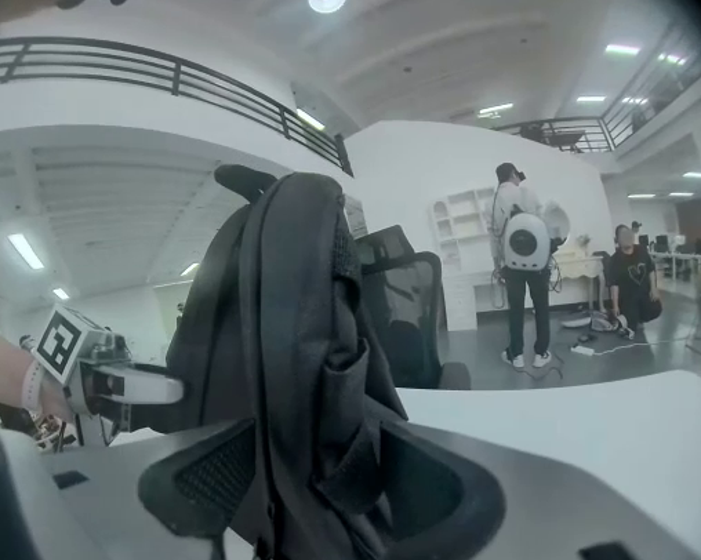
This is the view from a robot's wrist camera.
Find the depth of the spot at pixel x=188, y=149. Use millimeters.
1291
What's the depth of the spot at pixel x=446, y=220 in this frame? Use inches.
120.2
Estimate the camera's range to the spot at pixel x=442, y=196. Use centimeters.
306.8
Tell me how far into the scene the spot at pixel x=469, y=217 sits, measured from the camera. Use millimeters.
2884
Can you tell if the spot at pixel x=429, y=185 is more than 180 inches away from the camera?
no
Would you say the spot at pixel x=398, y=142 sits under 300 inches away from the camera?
yes
